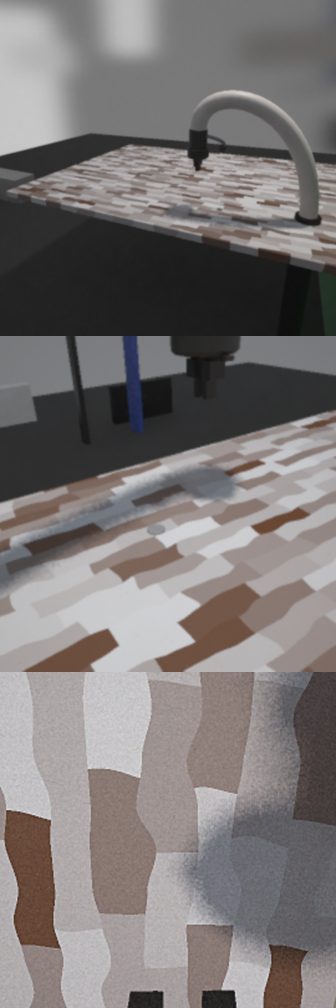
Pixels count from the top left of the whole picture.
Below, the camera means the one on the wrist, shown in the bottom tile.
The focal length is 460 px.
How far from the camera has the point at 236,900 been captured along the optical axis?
28.8 cm

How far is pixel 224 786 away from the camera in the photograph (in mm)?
258

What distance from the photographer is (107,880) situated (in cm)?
28.8

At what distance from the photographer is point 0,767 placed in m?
0.262

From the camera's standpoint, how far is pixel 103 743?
0.829 ft

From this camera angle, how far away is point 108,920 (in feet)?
0.984

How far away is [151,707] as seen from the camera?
9.57 inches

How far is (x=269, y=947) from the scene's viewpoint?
0.990ft

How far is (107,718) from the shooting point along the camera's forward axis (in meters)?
0.247
